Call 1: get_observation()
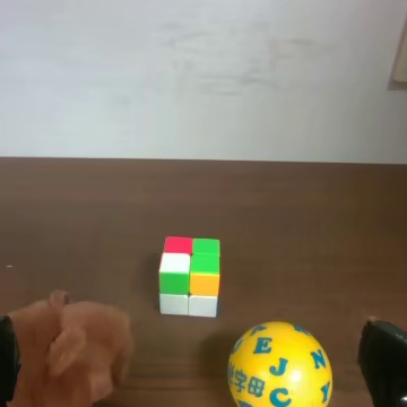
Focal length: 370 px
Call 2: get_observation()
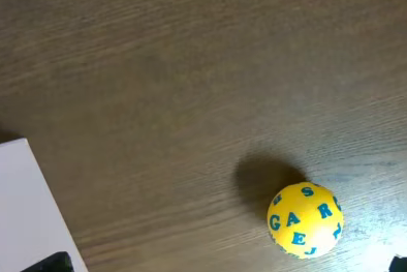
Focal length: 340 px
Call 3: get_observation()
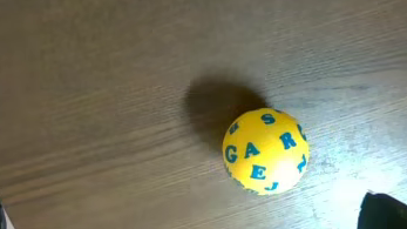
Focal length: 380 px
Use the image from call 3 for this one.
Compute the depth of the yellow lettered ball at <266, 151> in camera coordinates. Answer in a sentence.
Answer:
The distance from the camera to the yellow lettered ball at <266, 151> is 26.5 centimeters.
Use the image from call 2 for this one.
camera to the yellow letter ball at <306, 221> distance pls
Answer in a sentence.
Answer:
Looking through the camera, the yellow letter ball at <306, 221> is about 26.5 centimeters away.
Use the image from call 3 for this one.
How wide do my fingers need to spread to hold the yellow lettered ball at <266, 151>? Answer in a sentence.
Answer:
For the yellow lettered ball at <266, 151>, the width is 6.0 centimeters.
